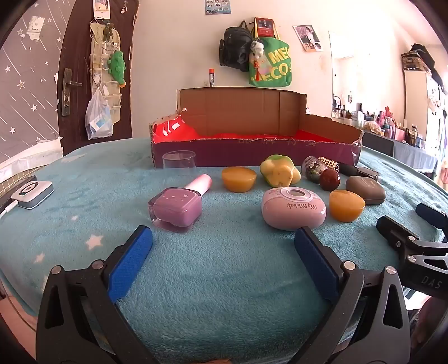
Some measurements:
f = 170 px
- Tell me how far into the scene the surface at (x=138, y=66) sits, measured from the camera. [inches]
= 43
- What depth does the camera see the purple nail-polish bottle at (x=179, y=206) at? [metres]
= 0.12
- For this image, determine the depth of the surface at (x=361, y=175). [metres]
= 0.19
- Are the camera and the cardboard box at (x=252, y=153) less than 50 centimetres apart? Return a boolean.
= True
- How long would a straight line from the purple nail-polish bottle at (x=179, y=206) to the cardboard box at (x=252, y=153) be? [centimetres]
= 15
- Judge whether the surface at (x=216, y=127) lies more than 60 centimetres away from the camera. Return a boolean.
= False
